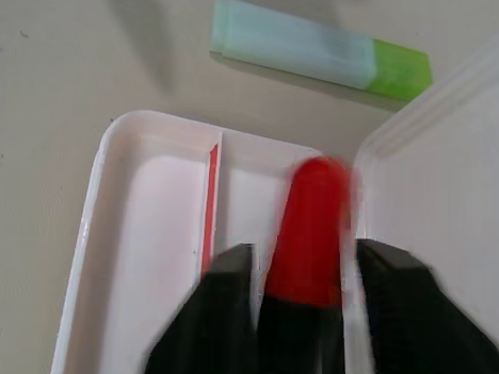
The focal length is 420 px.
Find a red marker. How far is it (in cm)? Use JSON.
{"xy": [303, 240], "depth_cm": 14.2}
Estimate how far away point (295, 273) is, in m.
0.137
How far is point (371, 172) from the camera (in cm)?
15.0
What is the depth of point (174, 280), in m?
0.139
